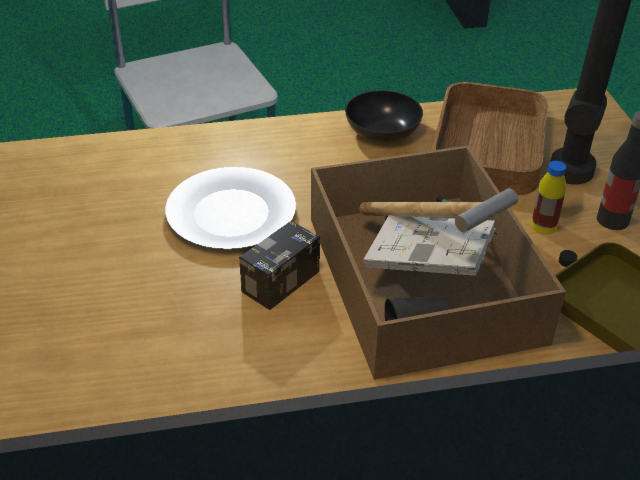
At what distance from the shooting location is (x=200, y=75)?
299.5 centimetres

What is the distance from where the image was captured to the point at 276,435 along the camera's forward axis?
3.751 ft

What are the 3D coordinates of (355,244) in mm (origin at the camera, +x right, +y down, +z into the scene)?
(64, 8, 1639)

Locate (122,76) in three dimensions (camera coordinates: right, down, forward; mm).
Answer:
(-650, -538, 2984)

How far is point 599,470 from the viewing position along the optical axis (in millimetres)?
1344

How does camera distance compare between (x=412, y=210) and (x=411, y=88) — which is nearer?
(x=412, y=210)

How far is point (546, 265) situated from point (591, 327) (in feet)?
0.464

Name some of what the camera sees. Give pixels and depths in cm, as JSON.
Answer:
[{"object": "plate", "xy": [230, 207], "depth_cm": 171.4}, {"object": "hammer", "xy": [446, 209], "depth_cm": 142.8}]

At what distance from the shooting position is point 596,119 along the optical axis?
5.528 ft

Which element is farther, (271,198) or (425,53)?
(425,53)

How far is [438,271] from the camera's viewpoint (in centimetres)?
142.5

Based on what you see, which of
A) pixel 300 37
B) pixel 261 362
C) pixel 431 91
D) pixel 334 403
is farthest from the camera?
pixel 300 37

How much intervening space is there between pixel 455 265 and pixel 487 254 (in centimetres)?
23.5

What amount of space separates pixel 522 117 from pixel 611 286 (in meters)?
0.531

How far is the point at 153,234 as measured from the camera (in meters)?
1.658

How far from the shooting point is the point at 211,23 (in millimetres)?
4241

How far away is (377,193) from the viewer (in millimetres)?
1686

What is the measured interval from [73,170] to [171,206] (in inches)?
9.91
